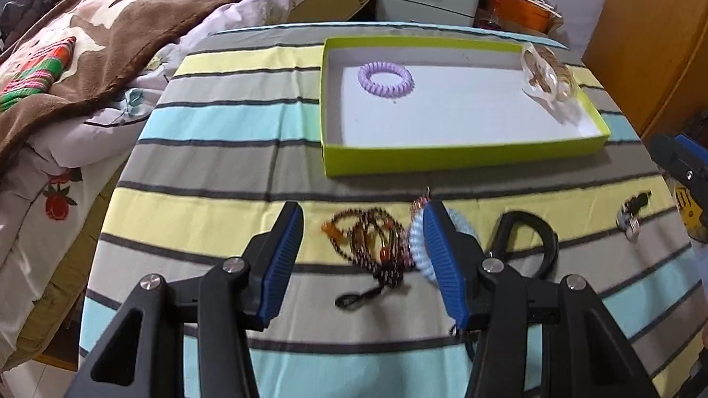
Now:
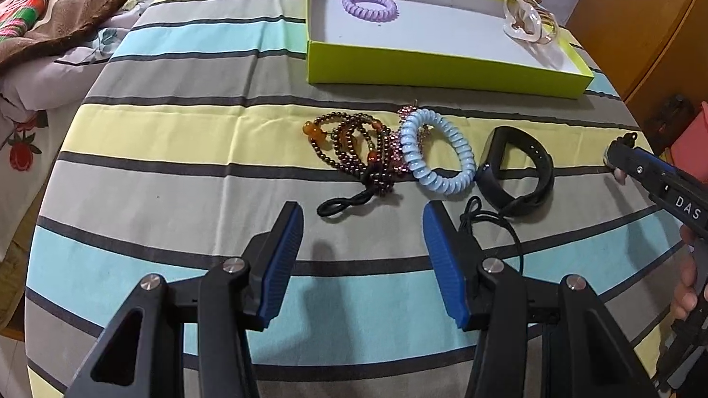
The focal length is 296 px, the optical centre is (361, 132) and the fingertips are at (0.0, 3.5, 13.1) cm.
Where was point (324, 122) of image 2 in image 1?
[341, 218]
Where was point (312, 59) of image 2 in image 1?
[328, 158]
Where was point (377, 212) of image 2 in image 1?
[387, 302]
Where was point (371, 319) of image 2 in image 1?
[378, 390]
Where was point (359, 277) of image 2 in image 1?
[370, 356]
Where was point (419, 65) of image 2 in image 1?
[432, 157]
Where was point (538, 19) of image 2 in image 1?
[555, 78]
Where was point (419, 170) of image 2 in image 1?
[426, 268]
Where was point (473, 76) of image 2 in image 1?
[486, 157]
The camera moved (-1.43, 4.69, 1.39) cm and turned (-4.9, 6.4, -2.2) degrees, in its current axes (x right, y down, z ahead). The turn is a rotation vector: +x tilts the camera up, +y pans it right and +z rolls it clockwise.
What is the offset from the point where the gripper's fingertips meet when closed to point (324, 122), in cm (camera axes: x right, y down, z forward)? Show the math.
Match in image 1: (341, 218)
Lens distortion: small
Corrected for the turn = (341, 218) rotated by (4.9, -6.4, 2.2) degrees = (305, 191)
Disparity in y = 191 - 122 = 69 px
Pixels from centre = 191 - 132 = 59 px
Depth = (focal length * move down - pixels from centre * move ahead) / disparity = (296 * 4.69 - 59 * 1.39) / 69 = (1388.24 - 82.01) / 69 = 1306.23 / 69 = 18.9 cm
Right of the camera = (x - centre x) * depth / focal length = (324 - 361) * 18.9 / 296 = -2.4 cm
Down from the camera = (y - centre y) * depth / focal length = (122 - 132) * 18.9 / 296 = -0.6 cm
Offset = (right, down, depth) - fingertips = (-2.4, -0.6, 18.9) - (0.0, 3.5, 13.1) = (-2.4, -4.1, 5.8) cm
Between the fingers? no
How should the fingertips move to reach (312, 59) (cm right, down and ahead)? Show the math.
Match in image 1: (328, 158)
Lens distortion: small
Corrected for the turn = (328, 158) rotated by (4.9, -6.4, 2.2) degrees = (294, 131)
Disparity in y = 131 - 59 = 72 px
Pixels from centre = 131 - 132 = -1 px
Depth = (focal length * move down - pixels from centre * move ahead) / disparity = (296 * 4.69 - (-1) * 1.39) / 72 = (1388.24 - (-1.39)) / 72 = 1389.63 / 72 = 19.3 cm
Right of the camera ~ -3.3 cm
Down from the camera ~ -4.9 cm
Offset = (right, down, depth) - fingertips = (-3.3, -4.9, 19.3) - (0.0, 3.5, 13.1) = (-3.3, -8.4, 6.2) cm
Between the fingers? no
